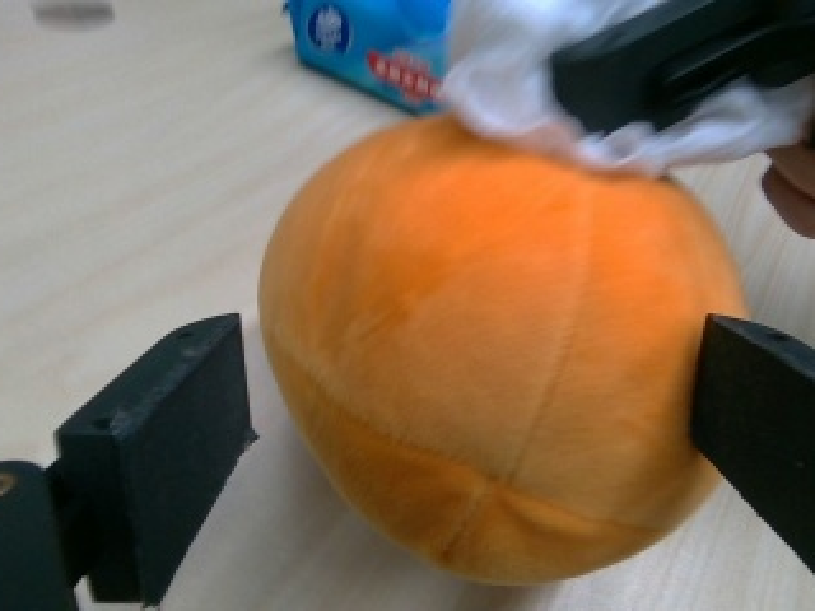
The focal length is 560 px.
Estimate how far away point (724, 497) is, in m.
0.189
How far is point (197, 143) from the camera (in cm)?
29.1
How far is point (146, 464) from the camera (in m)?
0.066
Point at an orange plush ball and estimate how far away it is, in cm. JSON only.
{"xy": [492, 344], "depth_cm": 9.6}
